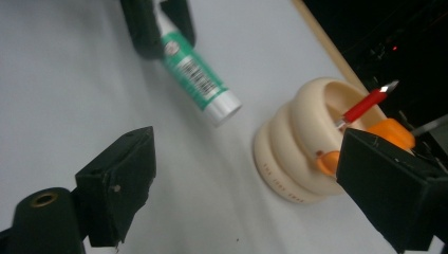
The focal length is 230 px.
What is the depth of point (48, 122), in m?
0.184
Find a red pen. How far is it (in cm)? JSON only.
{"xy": [377, 95], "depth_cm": 20.7}
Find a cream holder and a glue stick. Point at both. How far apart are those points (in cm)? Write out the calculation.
Cream holder: at (299, 134), depth ~ 18.7 cm
Glue stick: at (217, 101), depth ~ 15.0 cm
Offset across the image ~ 7.0 cm
Depth offset = 18.7 - 15.0 = 3.7 cm
Total distance = sqrt(offset across the image**2 + depth offset**2) = sqrt(7.0**2 + 3.7**2) = 7.9 cm
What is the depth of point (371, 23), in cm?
124.8
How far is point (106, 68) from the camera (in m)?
0.232
